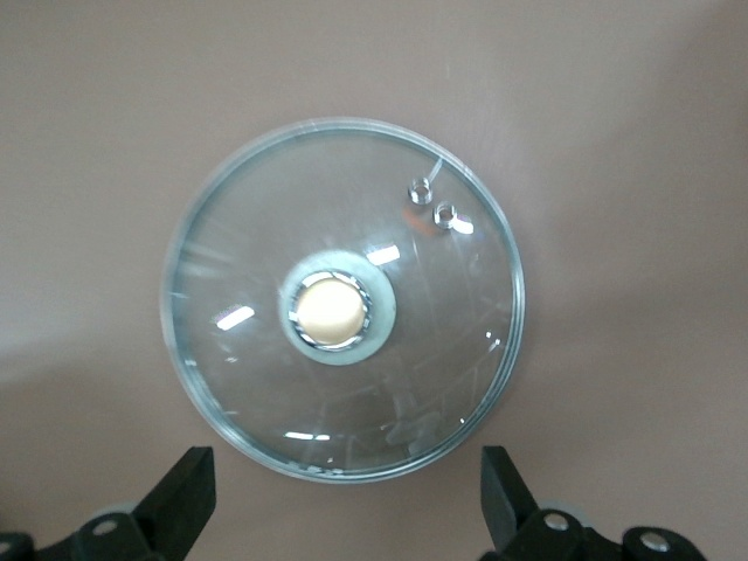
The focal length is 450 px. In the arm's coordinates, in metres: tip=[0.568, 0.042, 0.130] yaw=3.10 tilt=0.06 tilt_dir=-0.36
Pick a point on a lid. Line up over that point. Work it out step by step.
Lid: pixel (344, 303)
Going straight down, the gripper lands at: (374, 362)
Gap right in the picture ~ -0.012 m
Gap up in the picture ~ 0.047 m
Picture right, in the arm's axes = (cos(yaw), sin(yaw)) = (cos(3.10), sin(3.10)) = (-0.999, 0.042)
Picture up, in the arm's axes = (-sin(yaw), cos(yaw)) = (-0.042, -0.999)
Move = gap right * picture right + gap up * picture up = -0.012 * (-0.999, 0.042) + 0.047 * (-0.042, -0.999) = (0.010, -0.047) m
Goal = tip + move = (0.568, 0.042) + (0.010, -0.047) = (0.578, -0.005) m
Length of the move = sqrt(0.010**2 + (-0.047)**2) = 0.048 m
Lined up before the move (within 0.02 m)? 0.048 >= 0.02, so no
